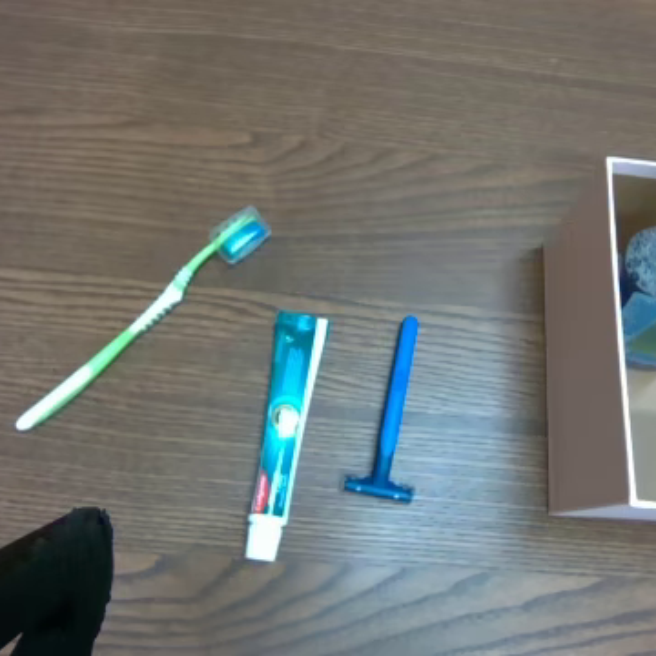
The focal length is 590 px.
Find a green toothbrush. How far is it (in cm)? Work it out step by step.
Pixel: (146, 319)
Edges: (17, 419), (261, 217)
Span in pixels = sqrt((261 - 17)^2 + (419 - 217)^2) = 317 px
Real span ≈ 18.6 cm
Depth = focal length * real span / span in pixels = 590 * 18.6 / 317 = 34.6 cm
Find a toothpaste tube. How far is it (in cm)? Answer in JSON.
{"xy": [287, 432], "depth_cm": 33.6}
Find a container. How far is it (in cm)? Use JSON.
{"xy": [589, 394], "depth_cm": 31.3}
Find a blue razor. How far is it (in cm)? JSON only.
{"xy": [394, 410], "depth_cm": 34.9}
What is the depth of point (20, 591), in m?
0.073
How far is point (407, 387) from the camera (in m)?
0.372
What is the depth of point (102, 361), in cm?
34.7
